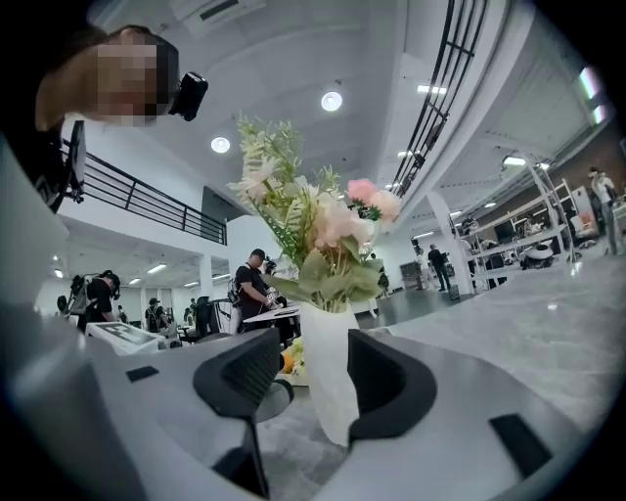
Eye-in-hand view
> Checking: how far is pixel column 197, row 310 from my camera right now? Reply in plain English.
The camera is separated from pixel column 197, row 310 by 2.22 meters.
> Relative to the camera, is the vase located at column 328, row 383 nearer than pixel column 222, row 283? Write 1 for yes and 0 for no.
1
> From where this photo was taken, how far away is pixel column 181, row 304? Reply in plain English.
Relative to the camera, pixel column 181, row 304 sits at a depth of 4.00 meters.
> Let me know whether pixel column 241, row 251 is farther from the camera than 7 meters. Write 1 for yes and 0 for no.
0
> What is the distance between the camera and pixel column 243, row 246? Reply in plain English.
In this image, the depth of pixel column 243, row 246 is roughly 4.22 meters.
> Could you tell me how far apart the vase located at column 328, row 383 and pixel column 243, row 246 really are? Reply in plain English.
Measured in 3D, the distance from the vase located at column 328, row 383 to pixel column 243, row 246 is 4.66 meters.
